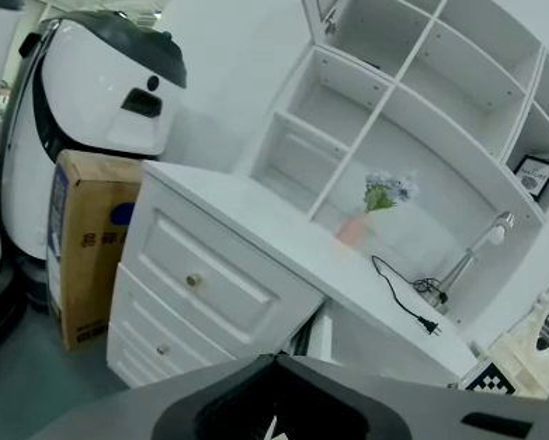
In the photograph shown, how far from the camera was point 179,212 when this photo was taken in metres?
0.347

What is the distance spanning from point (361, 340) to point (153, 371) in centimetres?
53.0

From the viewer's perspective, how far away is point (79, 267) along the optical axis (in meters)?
0.420

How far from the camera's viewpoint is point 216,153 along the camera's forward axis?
98.9 centimetres

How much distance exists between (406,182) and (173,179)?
607 millimetres

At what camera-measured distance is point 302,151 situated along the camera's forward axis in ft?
2.842

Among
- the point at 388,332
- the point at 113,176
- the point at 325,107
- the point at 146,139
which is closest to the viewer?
the point at 388,332

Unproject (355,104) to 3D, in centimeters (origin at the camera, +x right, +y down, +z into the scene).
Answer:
(31.9, -46.2, 77.9)

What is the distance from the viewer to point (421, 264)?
2.543ft

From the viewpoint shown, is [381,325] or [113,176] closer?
[381,325]

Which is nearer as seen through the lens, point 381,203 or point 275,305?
point 275,305

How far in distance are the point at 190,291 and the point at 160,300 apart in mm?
88

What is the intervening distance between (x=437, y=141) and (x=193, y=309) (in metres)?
0.910

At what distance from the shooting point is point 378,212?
0.812 metres

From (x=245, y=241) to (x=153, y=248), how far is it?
0.652ft

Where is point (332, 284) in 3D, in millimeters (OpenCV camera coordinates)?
(85, 94, 296)

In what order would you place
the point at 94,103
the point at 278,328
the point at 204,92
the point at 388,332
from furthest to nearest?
the point at 204,92, the point at 94,103, the point at 278,328, the point at 388,332

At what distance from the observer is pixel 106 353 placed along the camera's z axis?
0.560m

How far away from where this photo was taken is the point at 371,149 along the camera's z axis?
79.1 cm

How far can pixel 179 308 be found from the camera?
372 millimetres

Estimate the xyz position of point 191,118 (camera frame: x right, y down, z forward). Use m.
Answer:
(-0.412, -0.520, 1.002)

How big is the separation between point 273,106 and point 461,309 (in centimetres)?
98.9

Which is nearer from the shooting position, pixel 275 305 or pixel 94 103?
pixel 275 305
